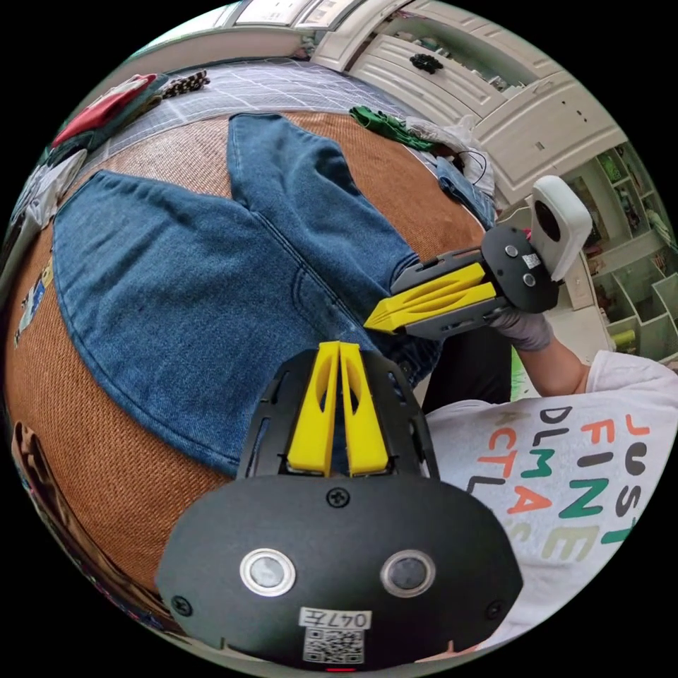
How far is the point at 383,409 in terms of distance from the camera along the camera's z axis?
81mm

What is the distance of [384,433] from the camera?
7.1cm

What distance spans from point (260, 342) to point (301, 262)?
9.8cm

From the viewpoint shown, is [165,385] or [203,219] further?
[203,219]

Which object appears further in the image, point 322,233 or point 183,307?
point 322,233

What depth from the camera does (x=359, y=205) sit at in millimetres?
280

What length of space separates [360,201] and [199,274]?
0.283 metres

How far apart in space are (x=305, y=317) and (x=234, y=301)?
0.074 m

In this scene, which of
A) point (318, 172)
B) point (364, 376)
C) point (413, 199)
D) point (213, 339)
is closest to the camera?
point (364, 376)

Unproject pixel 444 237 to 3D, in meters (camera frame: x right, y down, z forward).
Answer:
(0.266, -0.273, 0.427)

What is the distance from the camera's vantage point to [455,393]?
17.30 inches

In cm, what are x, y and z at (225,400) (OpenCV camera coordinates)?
(-10.5, 5.1, 15.9)

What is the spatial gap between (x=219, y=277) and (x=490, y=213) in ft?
3.853

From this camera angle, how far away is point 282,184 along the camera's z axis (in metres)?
0.229

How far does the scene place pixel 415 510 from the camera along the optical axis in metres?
0.041

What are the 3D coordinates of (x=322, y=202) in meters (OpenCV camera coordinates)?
(-0.027, -0.211, 0.251)

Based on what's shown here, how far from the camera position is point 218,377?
0.524 feet

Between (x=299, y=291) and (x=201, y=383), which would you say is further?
(x=299, y=291)

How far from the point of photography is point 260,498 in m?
0.043

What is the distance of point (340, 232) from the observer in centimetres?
25.8

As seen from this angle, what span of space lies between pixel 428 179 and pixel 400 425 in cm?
81.5

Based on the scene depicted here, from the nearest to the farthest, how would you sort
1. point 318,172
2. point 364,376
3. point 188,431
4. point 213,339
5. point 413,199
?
point 364,376 < point 188,431 < point 213,339 < point 318,172 < point 413,199

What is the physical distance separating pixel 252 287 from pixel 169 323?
9.0cm
